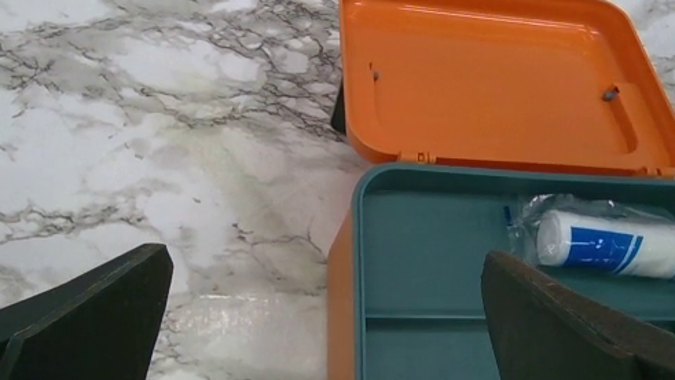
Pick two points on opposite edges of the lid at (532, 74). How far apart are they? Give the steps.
Real size: about 21.5 cm
Edges: (344, 65), (658, 81)
Apparent size = sqrt((658 - 344)^2 + (81 - 65)^2) = 314 px
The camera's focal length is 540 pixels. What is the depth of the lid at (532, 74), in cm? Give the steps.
Distance from the camera = focal length * real size / apparent size = 540 * 21.5 / 314 = 37.0 cm
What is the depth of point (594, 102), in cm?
37.3
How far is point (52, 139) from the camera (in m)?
0.386
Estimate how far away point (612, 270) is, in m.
0.288
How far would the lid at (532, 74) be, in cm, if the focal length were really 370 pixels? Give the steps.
Distance from the camera = focal length * real size / apparent size = 370 * 21.5 / 314 = 25.3 cm
